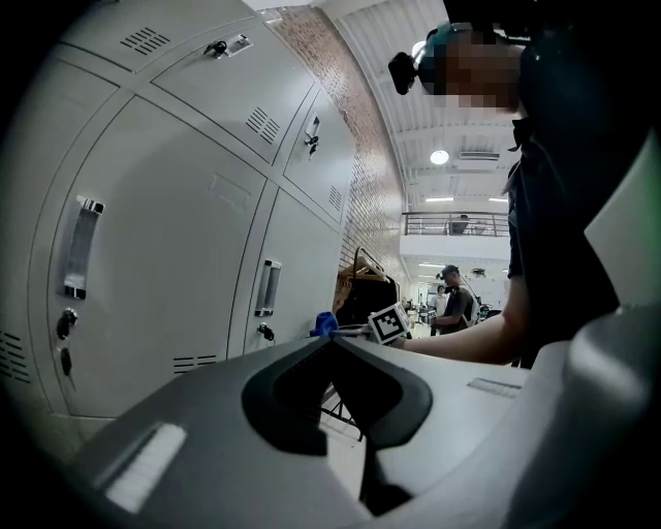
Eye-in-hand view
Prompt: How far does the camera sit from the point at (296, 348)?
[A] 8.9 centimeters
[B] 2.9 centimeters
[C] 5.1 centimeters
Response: [A] 8.9 centimeters

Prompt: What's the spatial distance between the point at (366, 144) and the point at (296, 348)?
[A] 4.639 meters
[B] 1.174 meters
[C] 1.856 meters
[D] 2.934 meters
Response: [D] 2.934 meters

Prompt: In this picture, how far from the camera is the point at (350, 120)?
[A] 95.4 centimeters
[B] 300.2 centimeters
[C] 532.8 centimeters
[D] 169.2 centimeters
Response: [D] 169.2 centimeters

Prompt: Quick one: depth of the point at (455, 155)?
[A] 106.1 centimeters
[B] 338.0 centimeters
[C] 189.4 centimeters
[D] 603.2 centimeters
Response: [B] 338.0 centimeters

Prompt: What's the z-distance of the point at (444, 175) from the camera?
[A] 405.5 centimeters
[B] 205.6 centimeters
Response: [A] 405.5 centimeters

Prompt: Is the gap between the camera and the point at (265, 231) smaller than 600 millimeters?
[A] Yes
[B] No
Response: [A] Yes

